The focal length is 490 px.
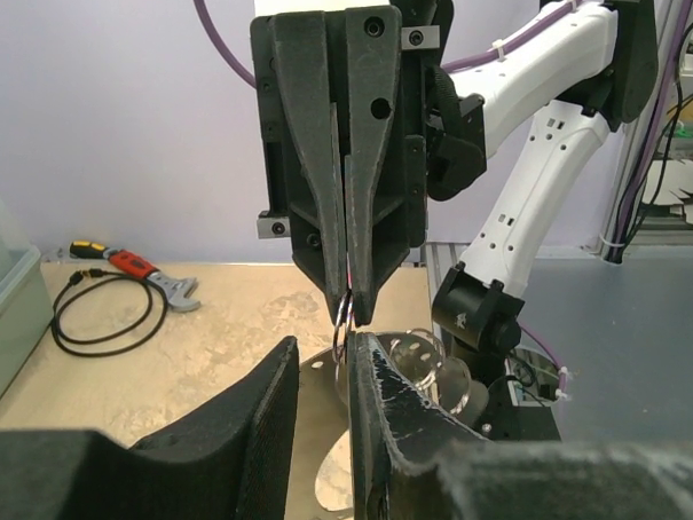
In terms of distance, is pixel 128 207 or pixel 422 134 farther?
pixel 128 207

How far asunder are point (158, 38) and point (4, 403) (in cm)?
51.5

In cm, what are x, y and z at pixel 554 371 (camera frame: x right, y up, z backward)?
(25.1, -13.5, -58.6)

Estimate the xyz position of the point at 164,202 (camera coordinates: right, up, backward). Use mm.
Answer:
(-309, 98, -840)

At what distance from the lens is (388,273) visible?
0.189 meters

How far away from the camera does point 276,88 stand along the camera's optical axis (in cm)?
20.1

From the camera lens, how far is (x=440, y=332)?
2.212 ft

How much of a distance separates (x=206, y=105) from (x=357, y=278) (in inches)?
26.30

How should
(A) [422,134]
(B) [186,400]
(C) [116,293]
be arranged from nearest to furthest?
1. (A) [422,134]
2. (B) [186,400]
3. (C) [116,293]

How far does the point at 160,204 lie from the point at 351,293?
2.518ft

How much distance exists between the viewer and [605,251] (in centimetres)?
78.0

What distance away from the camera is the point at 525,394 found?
564 millimetres

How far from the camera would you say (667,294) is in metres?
0.706

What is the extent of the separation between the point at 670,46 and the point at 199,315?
0.713 metres

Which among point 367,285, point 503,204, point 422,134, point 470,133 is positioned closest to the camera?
point 367,285

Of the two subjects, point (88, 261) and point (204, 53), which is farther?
point (88, 261)

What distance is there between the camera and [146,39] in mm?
691

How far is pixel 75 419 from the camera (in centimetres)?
57.4

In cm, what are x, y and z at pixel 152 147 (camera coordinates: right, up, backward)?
(-30.8, 17.9, -78.4)

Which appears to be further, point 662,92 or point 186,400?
point 662,92

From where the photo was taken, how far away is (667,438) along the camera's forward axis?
508 millimetres

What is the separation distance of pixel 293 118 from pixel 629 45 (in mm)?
365

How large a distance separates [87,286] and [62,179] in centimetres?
19.8
